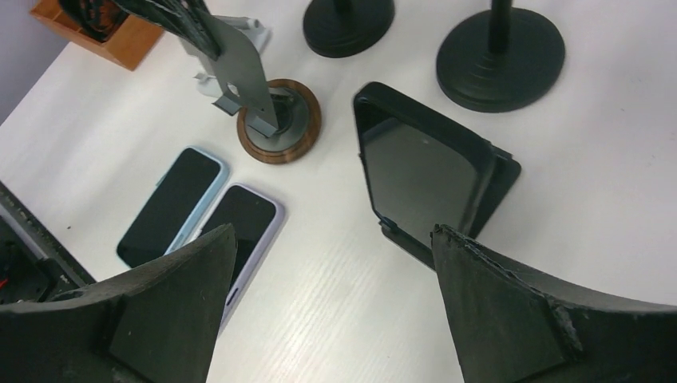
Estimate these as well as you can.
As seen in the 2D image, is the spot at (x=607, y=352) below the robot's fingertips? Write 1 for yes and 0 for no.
1

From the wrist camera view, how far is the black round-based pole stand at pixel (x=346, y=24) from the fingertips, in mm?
about 321 millimetres

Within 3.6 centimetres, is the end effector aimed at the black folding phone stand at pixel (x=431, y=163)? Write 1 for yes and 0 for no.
0

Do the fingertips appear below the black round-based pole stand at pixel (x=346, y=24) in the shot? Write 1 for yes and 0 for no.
1

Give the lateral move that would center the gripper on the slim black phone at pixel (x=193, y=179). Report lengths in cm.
15.8 centimetres left

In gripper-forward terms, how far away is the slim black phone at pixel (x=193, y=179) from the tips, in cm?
about 17.2 centimetres

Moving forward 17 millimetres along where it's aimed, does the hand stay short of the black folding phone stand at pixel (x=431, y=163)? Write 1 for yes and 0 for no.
1

